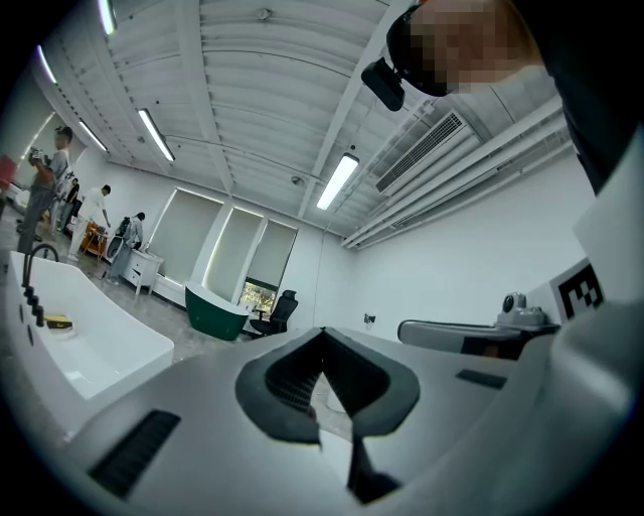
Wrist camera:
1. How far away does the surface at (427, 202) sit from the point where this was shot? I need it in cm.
153.4 cm.
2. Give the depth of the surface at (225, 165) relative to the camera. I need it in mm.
2231 mm.
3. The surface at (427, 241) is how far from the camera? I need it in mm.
1801 mm.
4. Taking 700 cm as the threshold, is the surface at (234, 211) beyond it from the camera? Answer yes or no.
No.
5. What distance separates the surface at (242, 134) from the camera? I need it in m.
1.623 m.
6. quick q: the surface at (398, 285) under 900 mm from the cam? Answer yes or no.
No.
